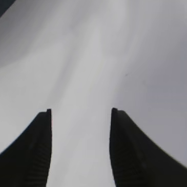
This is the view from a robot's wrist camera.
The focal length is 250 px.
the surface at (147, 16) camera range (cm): 29.7
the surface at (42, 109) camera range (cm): 29.8
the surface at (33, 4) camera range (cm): 27.5
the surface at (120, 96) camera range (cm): 31.0
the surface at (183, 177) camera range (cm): 7.1
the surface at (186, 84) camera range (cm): 32.0
